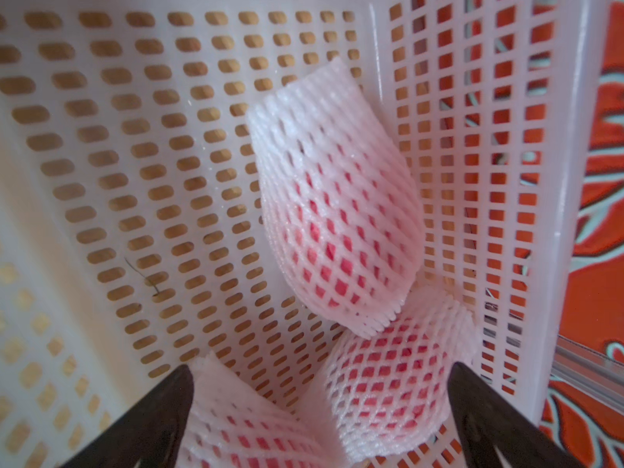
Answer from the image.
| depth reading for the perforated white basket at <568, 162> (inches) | 4.8 |
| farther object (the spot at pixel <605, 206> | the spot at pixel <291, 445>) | spot at pixel <605, 206> |
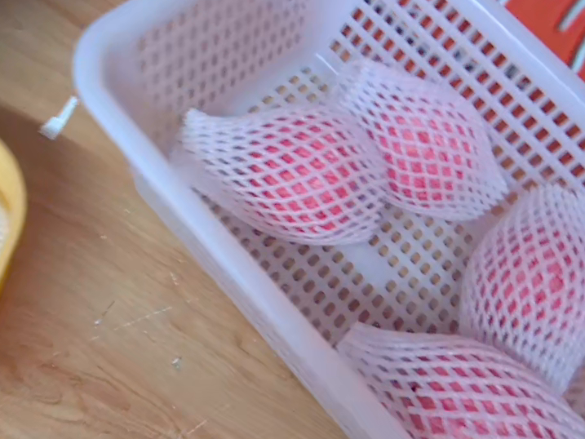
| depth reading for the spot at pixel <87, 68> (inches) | 9.9 |
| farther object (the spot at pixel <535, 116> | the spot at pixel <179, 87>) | spot at pixel <535, 116> |
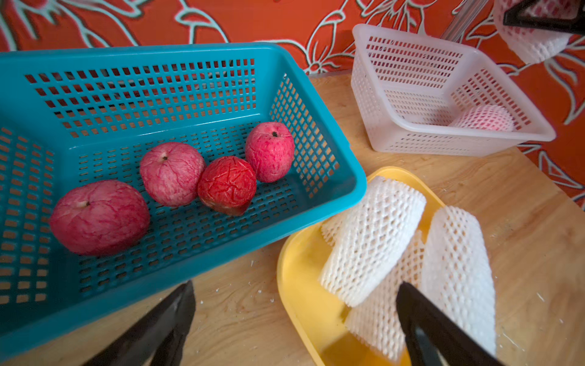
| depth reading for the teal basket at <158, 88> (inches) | 10.7 |
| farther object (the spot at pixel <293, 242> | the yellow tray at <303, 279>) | yellow tray at <303, 279> |
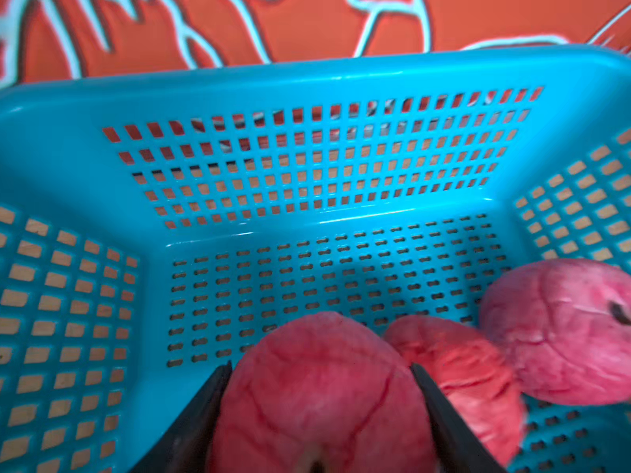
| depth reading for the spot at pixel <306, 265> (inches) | 7.9 |
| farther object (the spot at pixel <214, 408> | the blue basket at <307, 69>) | blue basket at <307, 69> |
